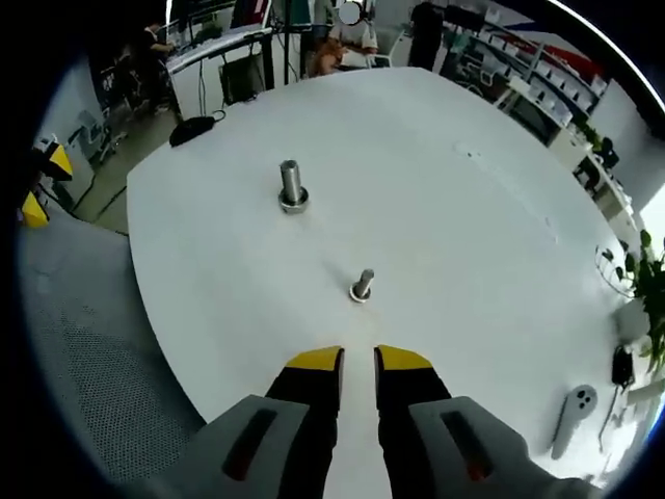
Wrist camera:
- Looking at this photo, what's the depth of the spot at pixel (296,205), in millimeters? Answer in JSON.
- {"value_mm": 245}
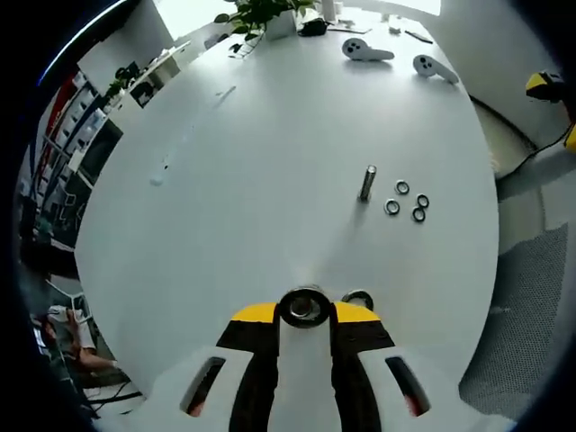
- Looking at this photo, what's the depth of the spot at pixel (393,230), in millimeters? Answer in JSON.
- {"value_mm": 193}
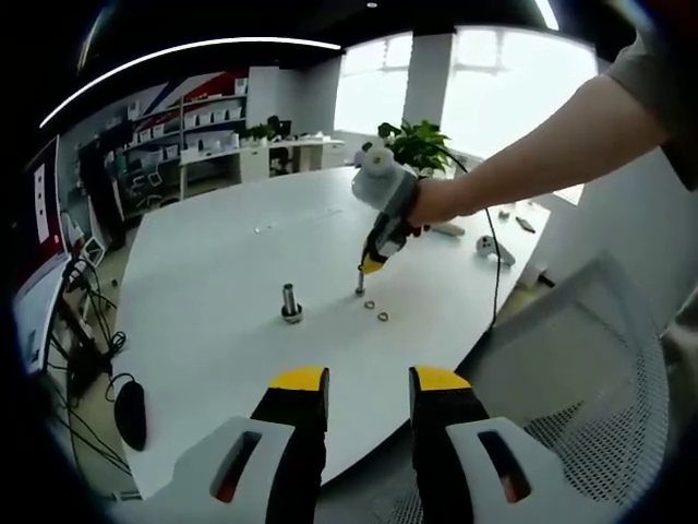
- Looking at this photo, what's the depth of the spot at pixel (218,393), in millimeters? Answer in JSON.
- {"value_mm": 234}
